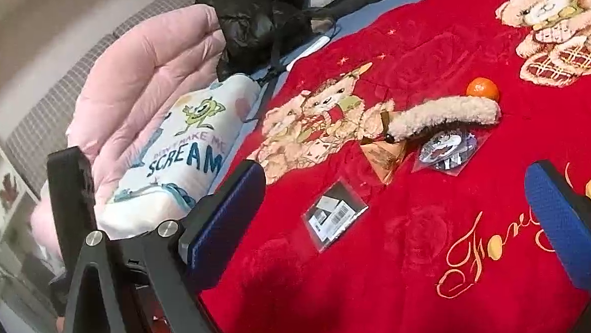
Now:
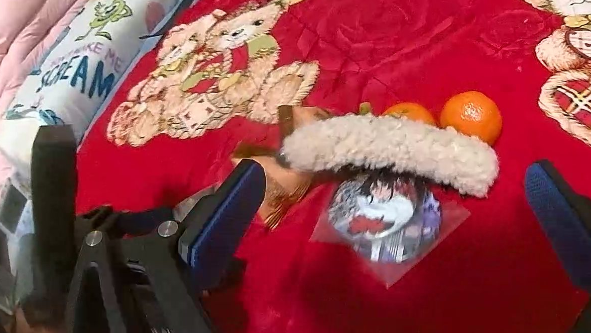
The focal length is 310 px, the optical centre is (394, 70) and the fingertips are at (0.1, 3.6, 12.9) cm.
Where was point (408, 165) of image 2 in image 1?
[452, 117]
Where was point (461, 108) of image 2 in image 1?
[473, 86]
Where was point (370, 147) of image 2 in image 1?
[432, 113]
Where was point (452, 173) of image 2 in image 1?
[474, 114]
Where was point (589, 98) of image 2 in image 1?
[547, 63]
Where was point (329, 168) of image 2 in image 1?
[414, 132]
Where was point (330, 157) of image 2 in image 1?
[414, 125]
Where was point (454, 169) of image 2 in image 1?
[475, 112]
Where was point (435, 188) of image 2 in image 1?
[470, 128]
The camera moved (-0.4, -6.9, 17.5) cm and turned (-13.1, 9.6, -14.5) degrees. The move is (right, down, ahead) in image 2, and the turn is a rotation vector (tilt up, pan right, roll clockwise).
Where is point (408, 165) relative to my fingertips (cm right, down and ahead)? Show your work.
In image 1: (452, 117)
Lens distortion: small
Corrected for the turn = (452, 117) rotated by (13.1, -9.6, 14.5) degrees = (395, 52)
Shift in y = 52 - 165 = -113 px
Pixels from centre = 52 - 70 = -18 px
Depth = (focal length * move down - pixels from centre * move ahead) / shift = (310 * (-6.9) - (-18) * 17.5) / (-113) = (-2139 - (-315)) / (-113) = -1824 / (-113) = 16.1 cm
Right of the camera ~ 0.8 cm
Down from the camera ~ 5.1 cm
From the fingertips = (right, down, depth) - fingertips = (0.8, 5.1, 16.1) - (0.1, 3.6, 12.9) = (0.7, 1.5, 3.2) cm
Is that point where the fingertips would close? no
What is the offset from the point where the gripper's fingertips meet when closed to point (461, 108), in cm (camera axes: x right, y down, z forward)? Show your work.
In image 1: (473, 86)
Lens distortion: small
Corrected for the turn = (473, 86) rotated by (13.1, -9.6, 14.5) degrees = (423, 28)
Shift in y = 28 - 108 = -80 px
Pixels from centre = 28 - 70 = -42 px
Depth = (focal length * move down - pixels from centre * move ahead) / shift = (310 * (-6.9) - (-42) * 17.5) / (-80) = (-2139 - (-735)) / (-80) = -1404 / (-80) = 17.6 cm
Right of the camera = (x - centre x) * depth / focal length = (461 - 394) * 17.6 / 310 = 3.8 cm
Down from the camera = (y - centre y) * depth / focal length = (108 - 70) * 17.6 / 310 = 2.2 cm
From the fingertips = (right, down, depth) - fingertips = (3.8, 2.2, 17.6) - (0.1, 3.6, 12.9) = (3.7, -1.4, 4.7) cm
Is that point where the fingertips would close? no
